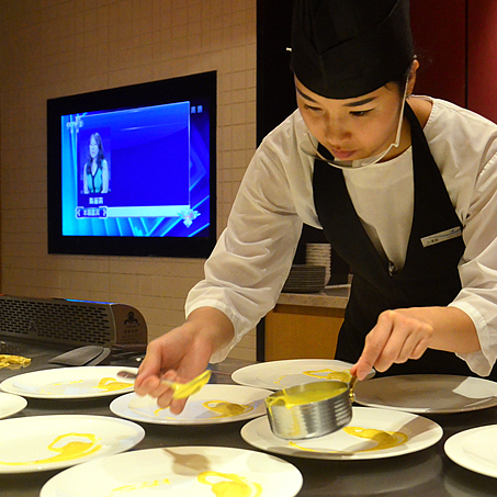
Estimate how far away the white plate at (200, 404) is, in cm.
112.9
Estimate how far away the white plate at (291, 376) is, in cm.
140.3
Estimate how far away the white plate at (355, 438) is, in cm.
94.2
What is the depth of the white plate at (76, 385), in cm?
131.7
